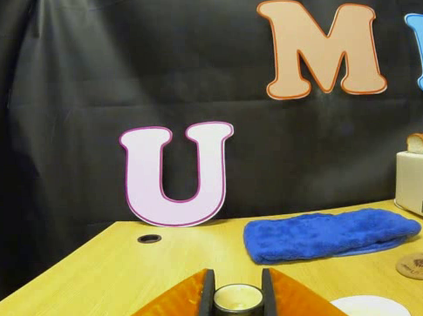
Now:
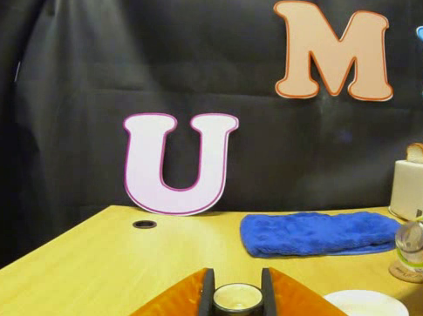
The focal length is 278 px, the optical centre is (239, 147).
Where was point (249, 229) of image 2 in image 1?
[252, 236]
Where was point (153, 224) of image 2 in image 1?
[158, 237]
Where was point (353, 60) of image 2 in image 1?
[343, 55]
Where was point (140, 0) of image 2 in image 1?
[123, 13]
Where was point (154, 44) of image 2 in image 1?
[141, 57]
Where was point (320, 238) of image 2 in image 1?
[324, 240]
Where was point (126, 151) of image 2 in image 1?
[124, 167]
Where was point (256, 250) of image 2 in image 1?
[260, 257]
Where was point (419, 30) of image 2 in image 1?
[406, 18]
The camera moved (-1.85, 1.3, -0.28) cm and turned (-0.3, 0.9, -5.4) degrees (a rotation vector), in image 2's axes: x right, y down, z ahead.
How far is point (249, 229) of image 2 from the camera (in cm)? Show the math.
Match in image 1: (252, 236)
Lens distortion: too large to triangulate
Estimated depth ≈ 49.4 cm
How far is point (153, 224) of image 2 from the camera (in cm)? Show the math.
Match in image 1: (158, 237)
Lens distortion: too large to triangulate
Estimated depth ≈ 55.8 cm
